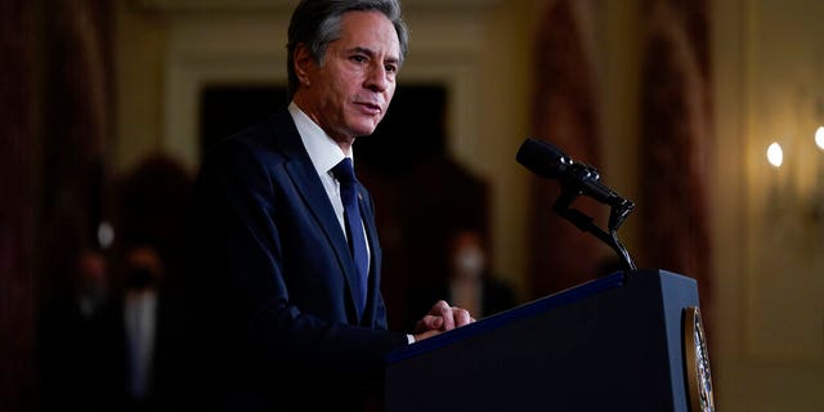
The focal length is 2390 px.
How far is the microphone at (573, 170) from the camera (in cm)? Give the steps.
Opposite edges: (518, 148), (633, 205)
Real span across the line of sight ≈ 20.4 cm
Span in the image = √((633 − 518)² + (205 − 148)²) = 128 px
Depth = focal length × real span / span in the image = 2390 × 20.4 / 128 = 380.9 cm
